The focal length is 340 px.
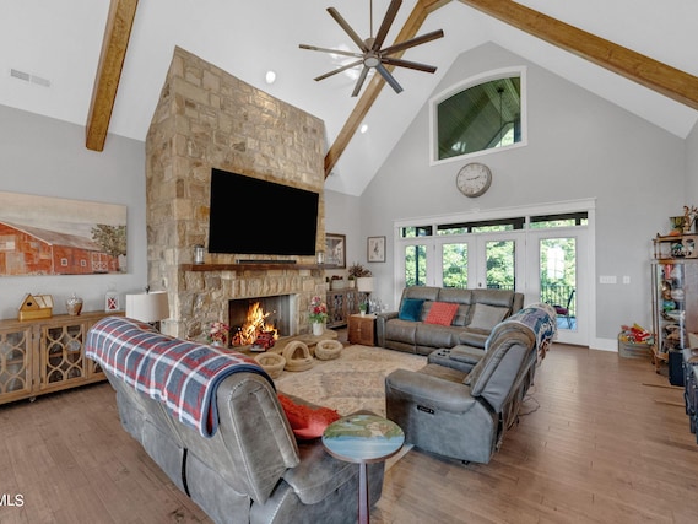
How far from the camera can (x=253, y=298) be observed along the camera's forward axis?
5.43 metres

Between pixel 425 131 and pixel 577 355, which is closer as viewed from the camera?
pixel 577 355

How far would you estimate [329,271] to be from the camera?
7.56 metres

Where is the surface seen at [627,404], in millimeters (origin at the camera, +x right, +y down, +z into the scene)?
(2733, 1396, 3294)

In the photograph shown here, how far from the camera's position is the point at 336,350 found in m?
4.92

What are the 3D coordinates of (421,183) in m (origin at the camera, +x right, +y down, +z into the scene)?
(1.57, -1.71, 7.33)

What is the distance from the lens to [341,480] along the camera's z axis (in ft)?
5.23

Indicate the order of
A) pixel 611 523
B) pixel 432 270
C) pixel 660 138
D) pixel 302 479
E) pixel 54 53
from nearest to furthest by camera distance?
pixel 302 479, pixel 611 523, pixel 54 53, pixel 660 138, pixel 432 270

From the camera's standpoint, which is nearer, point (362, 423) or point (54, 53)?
point (362, 423)

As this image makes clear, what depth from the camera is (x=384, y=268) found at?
7962 mm

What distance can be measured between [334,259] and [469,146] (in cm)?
369

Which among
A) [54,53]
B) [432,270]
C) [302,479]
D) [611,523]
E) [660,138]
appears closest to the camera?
[302,479]

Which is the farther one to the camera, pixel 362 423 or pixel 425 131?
pixel 425 131

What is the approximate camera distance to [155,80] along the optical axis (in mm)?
4260

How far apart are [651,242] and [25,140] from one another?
8.19m

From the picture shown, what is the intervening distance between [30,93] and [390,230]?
6.18 m

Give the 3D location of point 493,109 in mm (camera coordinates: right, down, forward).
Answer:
(2883, -3032, 6708)

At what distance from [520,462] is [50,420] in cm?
399

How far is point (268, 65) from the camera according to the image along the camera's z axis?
194 inches

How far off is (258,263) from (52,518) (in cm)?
349

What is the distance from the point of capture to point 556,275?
5773 millimetres

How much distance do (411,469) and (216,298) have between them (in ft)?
10.9

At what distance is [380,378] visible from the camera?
4.11 metres
